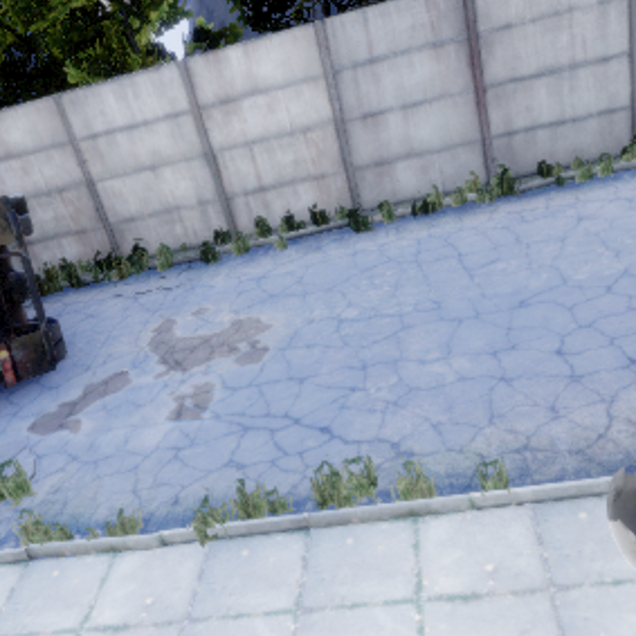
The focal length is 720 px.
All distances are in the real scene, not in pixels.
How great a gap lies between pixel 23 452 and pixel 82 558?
2.78 m

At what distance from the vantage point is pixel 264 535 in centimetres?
669

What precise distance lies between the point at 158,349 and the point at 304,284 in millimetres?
2768

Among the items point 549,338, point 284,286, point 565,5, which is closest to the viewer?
point 549,338

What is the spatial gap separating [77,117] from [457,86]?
7689 mm

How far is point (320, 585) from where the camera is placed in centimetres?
593

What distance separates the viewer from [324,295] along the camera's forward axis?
38.8 feet

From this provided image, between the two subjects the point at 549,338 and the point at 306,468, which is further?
the point at 549,338

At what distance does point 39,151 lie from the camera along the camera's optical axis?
15566 mm

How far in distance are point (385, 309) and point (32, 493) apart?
5.50 m

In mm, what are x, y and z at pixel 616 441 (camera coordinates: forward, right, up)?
(6778, 2793, -1190)

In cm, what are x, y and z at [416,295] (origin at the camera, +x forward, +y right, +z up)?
(1094, 146, 29)

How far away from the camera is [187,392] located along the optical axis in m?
9.83

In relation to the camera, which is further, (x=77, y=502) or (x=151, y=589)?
(x=77, y=502)

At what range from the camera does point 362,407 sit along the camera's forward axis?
8.38 meters

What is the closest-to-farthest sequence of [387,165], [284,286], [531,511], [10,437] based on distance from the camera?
[531,511], [10,437], [284,286], [387,165]

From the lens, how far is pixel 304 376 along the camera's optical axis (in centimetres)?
943

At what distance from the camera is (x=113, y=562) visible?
6.83m

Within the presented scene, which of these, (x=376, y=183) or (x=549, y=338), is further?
(x=376, y=183)

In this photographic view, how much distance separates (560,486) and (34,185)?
13503mm

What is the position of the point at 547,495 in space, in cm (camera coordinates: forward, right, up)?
(622, 198, -157)

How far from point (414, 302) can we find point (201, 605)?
5948 mm

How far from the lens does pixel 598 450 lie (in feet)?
22.0
